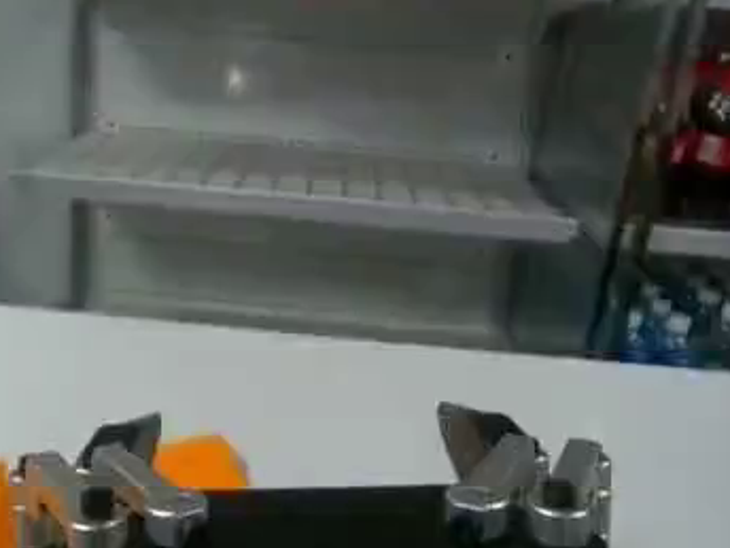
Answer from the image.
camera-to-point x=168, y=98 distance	1.4 m
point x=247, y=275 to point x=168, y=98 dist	0.4 m
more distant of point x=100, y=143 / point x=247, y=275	Point x=247, y=275
